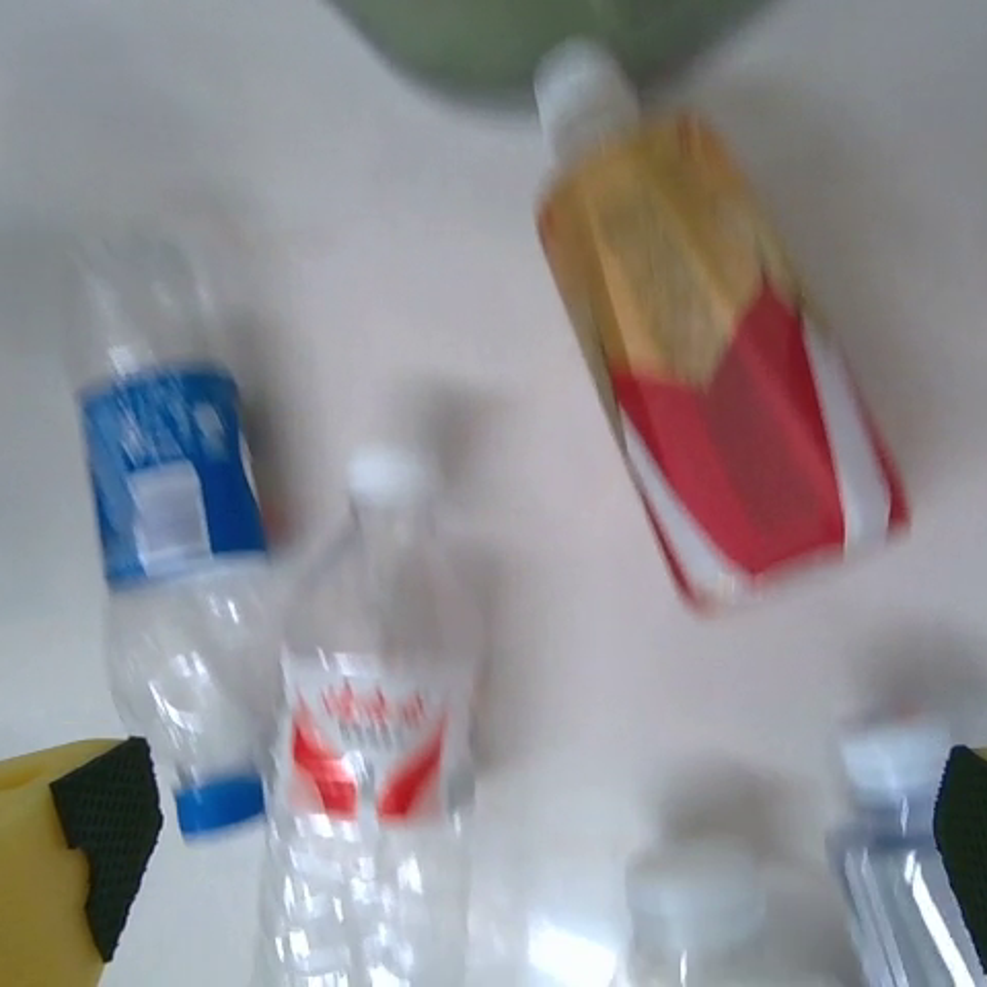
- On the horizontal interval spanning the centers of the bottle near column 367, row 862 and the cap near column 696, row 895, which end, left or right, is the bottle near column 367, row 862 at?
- left
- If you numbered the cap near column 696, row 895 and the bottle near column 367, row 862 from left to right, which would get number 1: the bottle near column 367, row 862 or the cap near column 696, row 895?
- the bottle
